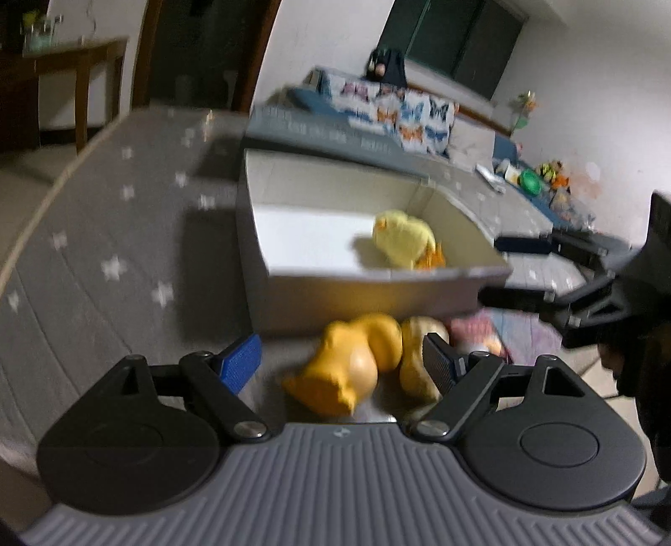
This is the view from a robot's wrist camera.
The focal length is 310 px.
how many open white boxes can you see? there is one open white box.
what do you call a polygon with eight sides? an octagon
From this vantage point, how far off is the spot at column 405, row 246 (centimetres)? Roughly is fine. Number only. 34
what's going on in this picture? a robot gripper is held over a grey star-patterned cover with an open white box and some yellow toys on it, and another black gripper is reaching in from the right.
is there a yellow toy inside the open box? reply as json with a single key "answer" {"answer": "yes"}
